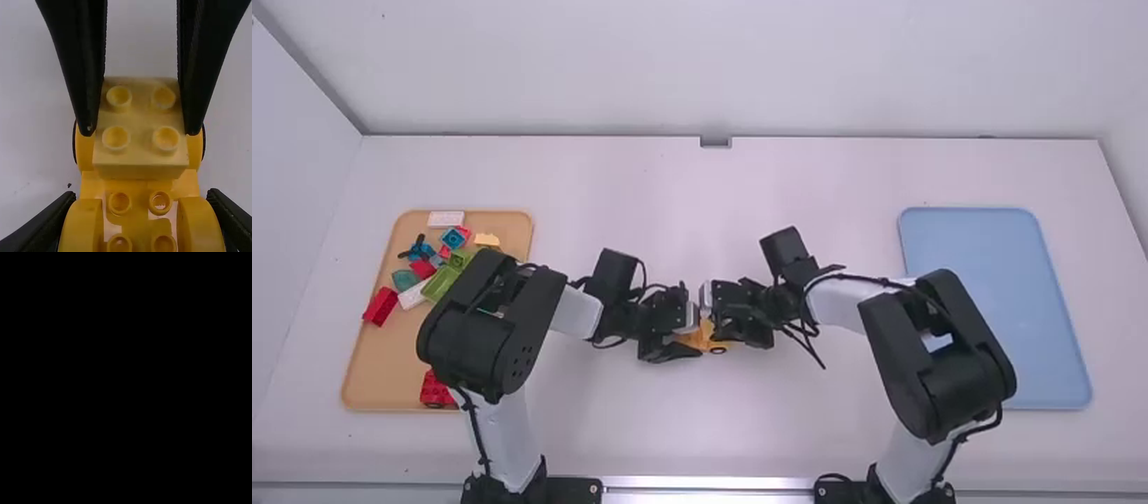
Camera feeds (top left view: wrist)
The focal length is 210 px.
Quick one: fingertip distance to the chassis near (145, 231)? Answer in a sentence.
The gap from the gripper tips to the chassis near (145, 231) is around 17 mm.
